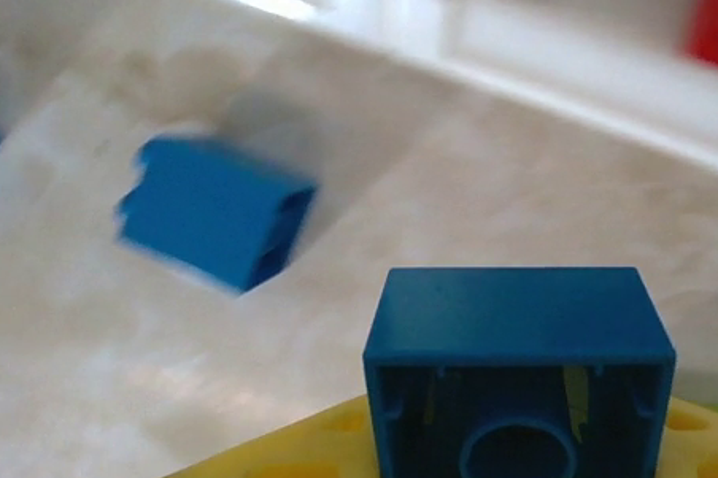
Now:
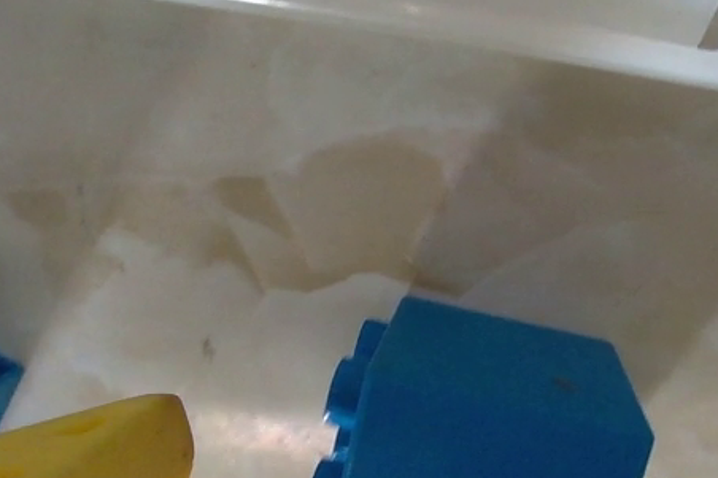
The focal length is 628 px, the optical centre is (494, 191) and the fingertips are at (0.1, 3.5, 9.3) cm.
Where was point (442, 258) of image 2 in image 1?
[238, 117]
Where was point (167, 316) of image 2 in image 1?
[85, 125]
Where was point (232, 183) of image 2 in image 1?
[134, 57]
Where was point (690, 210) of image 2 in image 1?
[370, 118]
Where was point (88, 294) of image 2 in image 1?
[46, 105]
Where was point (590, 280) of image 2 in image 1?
[313, 145]
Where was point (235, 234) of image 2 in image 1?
[130, 85]
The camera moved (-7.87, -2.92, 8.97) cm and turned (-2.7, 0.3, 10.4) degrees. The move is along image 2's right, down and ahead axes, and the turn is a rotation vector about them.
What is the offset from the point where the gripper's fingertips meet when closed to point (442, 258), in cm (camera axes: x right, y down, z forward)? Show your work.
In image 1: (238, 117)
Lens distortion: small
Without the rotation = (238, 117) rotated by (2.7, -0.3, -10.4) degrees = (221, 135)
Shift in x = 221 - 442 = -221 px
Pixels from centre = 221 - 494 = -273 px
Depth = (focal length * move right - pixels from centre * move ahead) / shift = (628 * (-7.87) - (-273) * 8.97) / (-221) = (-4942.36 - (-2448.81)) / (-221) = -2493.55 / (-221) = 11.3 cm
Right of the camera = (x - centre x) * depth / focal length = (442 - 494) * 11.3 / 628 = -0.9 cm
Down from the camera = (y - centre y) * depth / focal length = (258 - 191) * 11.3 / 628 = 1.2 cm
Offset = (right, down, depth) - fingertips = (-0.9, 1.2, 11.3) - (0.1, 3.5, 9.3) = (-1.0, -2.3, 2.0) cm
If I closed now, would that point be between the fingertips? no
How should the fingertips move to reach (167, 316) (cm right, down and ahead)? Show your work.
In image 1: (85, 125)
Lens distortion: small
Without the rotation = (85, 125) rotated by (2.7, -0.3, -10.4) degrees = (71, 171)
Shift in y = 171 - 316 = -145 px
Pixels from centre = 171 - 191 = -20 px
Depth = (focal length * move down - pixels from centre * move ahead) / shift = (628 * (-2.92) - (-20) * 8.97) / (-145) = (-1833.76 - (-179.4)) / (-145) = -1654.36 / (-145) = 11.4 cm
Right of the camera = (x - centre x) * depth / focal length = (167 - 494) * 11.4 / 628 = -5.9 cm
Down from the camera = (y - centre y) * depth / focal length = (316 - 191) * 11.4 / 628 = 2.3 cm
Offset = (right, down, depth) - fingertips = (-5.9, 2.3, 11.4) - (0.1, 3.5, 9.3) = (-6.0, -1.2, 2.1) cm
If I closed now, would that point be between the fingertips? no
